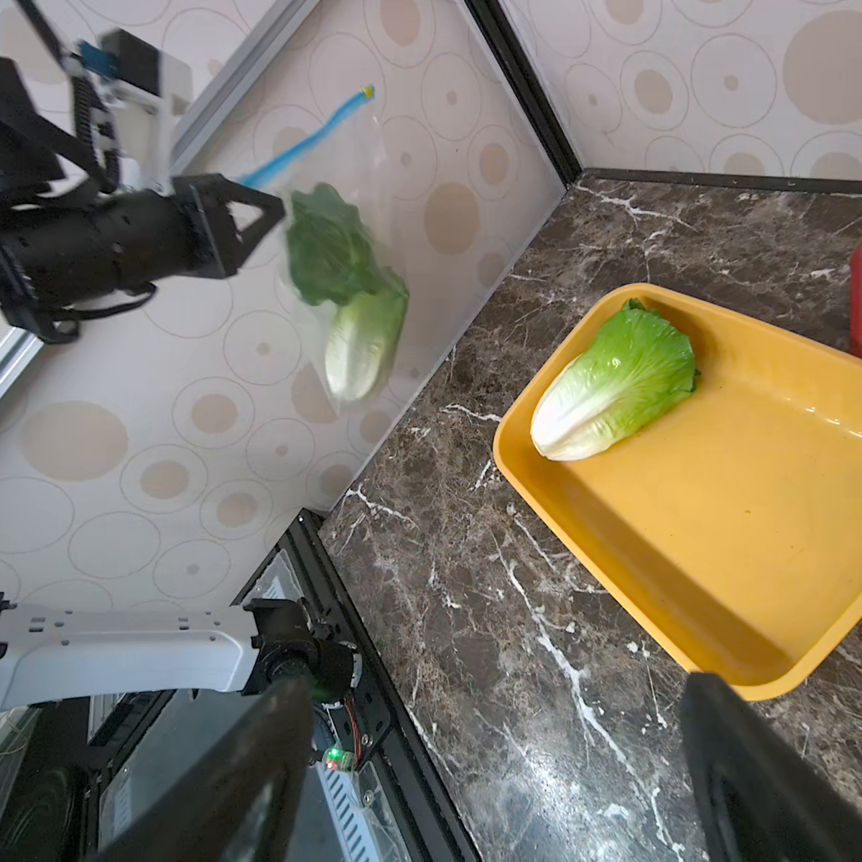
<question>Does the yellow tray at (748, 522) sit on the left-hand side of the gripper in this picture?
Options: Yes | No</question>
<answer>No</answer>
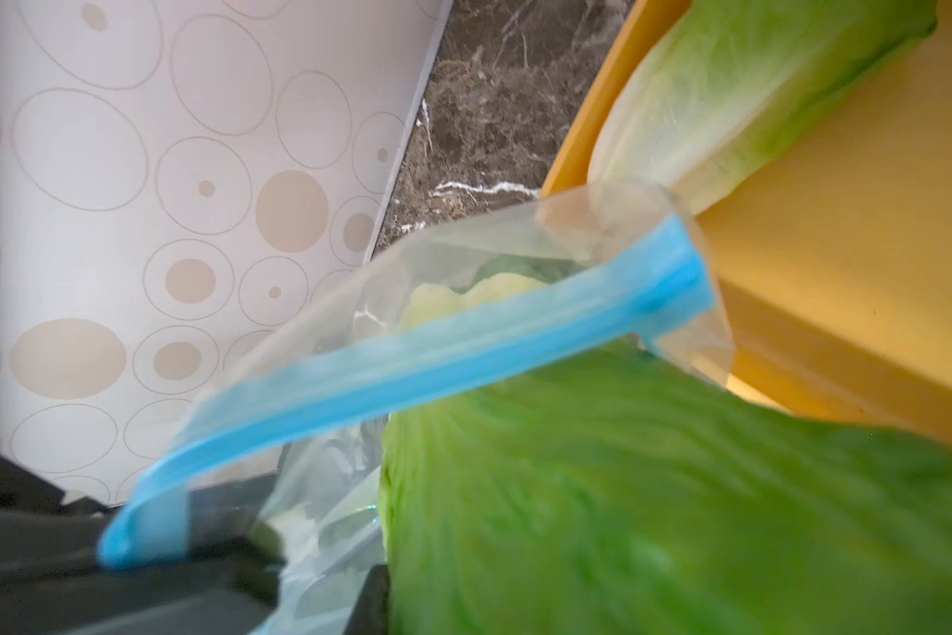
<question>Does the yellow tray at (850, 242) sit on the left-hand side of the gripper in this picture?
Options: No | Yes</question>
<answer>No</answer>
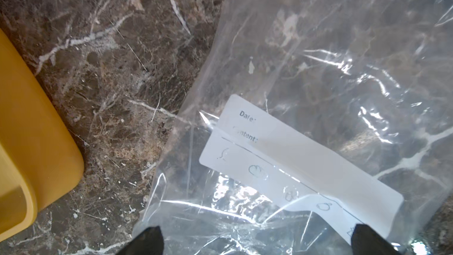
<question>Does the yellow tray at (27, 157) sit on the left-hand side of the gripper in this picture?
Options: Yes | No</question>
<answer>Yes</answer>
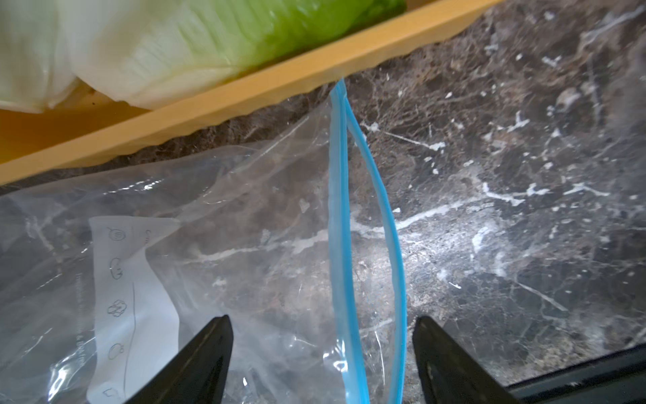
<question>Does the bag at (229, 251) sit on the left-hand side of the gripper in this picture?
Options: No | Yes</question>
<answer>Yes</answer>
